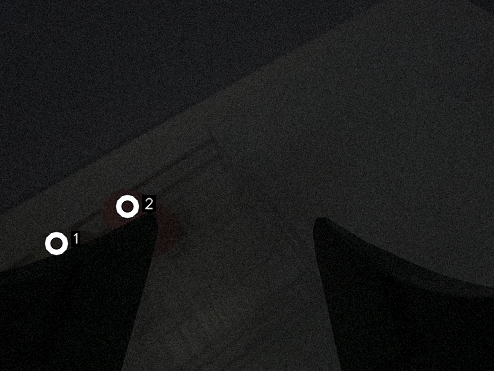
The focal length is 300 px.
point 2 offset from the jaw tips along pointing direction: 13 centimetres
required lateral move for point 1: left
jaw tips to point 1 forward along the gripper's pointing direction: 9 centimetres
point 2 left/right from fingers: left by 14 centimetres
